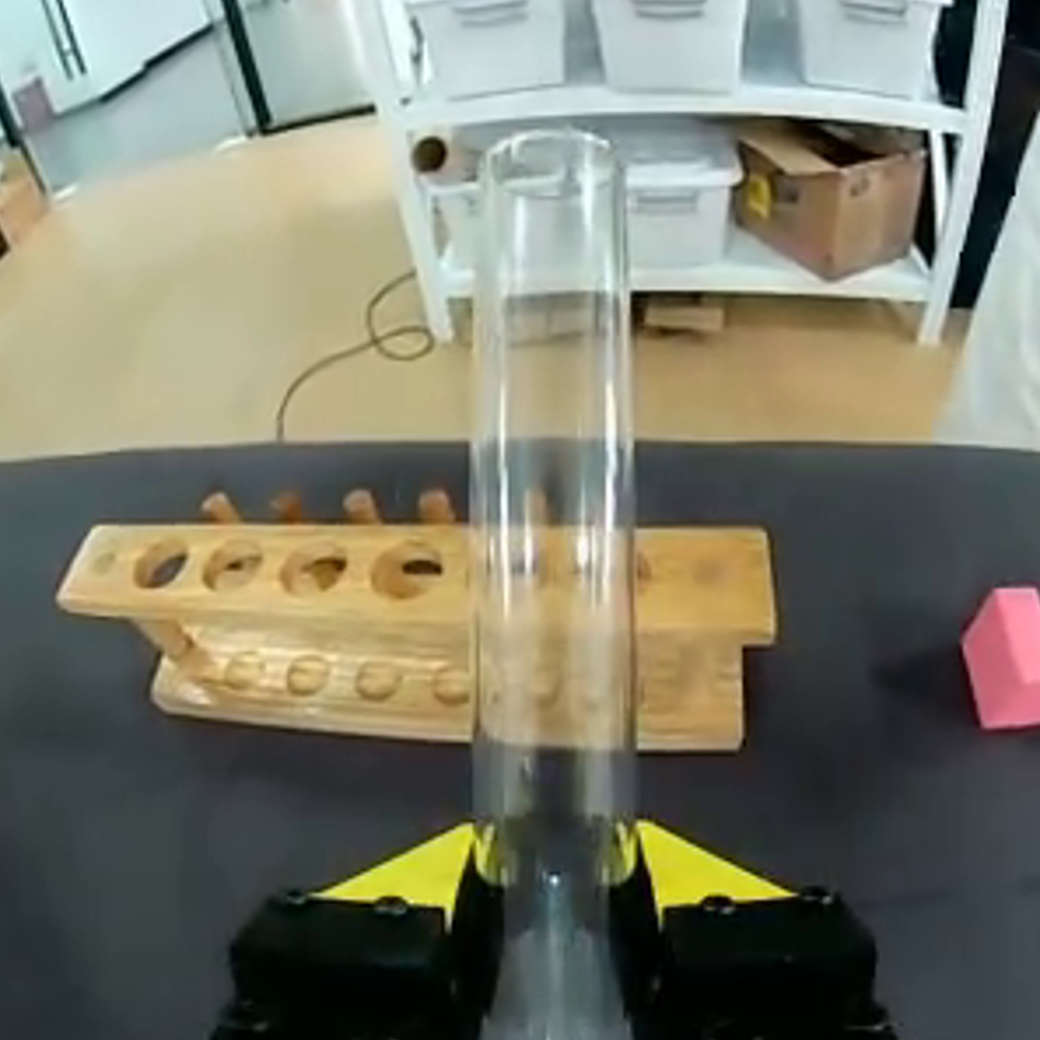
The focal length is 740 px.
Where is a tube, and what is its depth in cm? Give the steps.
Pixel: (558, 555)
Edges: (474, 737), (635, 737)
Span in the image = 635 - 474 = 161 px
Real span ~ 2.2 cm
Distance from the camera = focal length * real span / span in the image = 740 * 2.2 / 161 = 10.1 cm
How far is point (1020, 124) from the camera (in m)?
1.177
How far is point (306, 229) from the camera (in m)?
2.114
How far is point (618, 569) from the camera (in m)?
0.100
